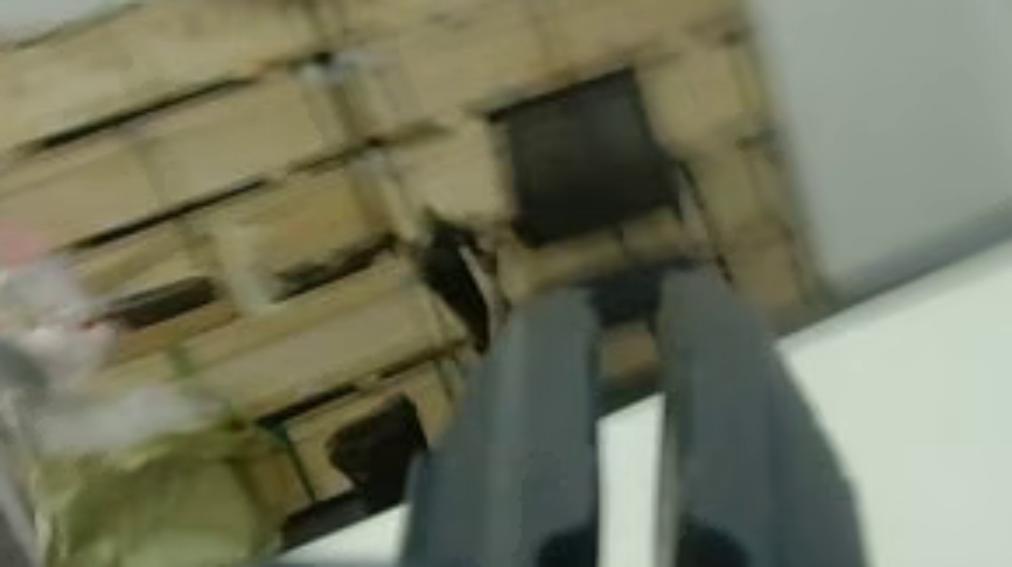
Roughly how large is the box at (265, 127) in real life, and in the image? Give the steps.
Real span ~ 46.5 cm
Opposite edges: (151, 166), (333, 105)
Span in the image = sqrt((333 - 151)**2 + (166 - 105)**2) = 192 px
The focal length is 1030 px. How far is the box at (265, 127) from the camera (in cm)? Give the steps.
Depth = focal length * real span / span in the image = 1030 * 46.5 / 192 = 249.5 cm
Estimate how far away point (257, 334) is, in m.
2.494
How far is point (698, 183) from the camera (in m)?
2.633
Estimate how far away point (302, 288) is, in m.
2.603
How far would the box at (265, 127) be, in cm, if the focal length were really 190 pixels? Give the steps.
Depth = focal length * real span / span in the image = 190 * 46.5 / 192 = 46.0 cm
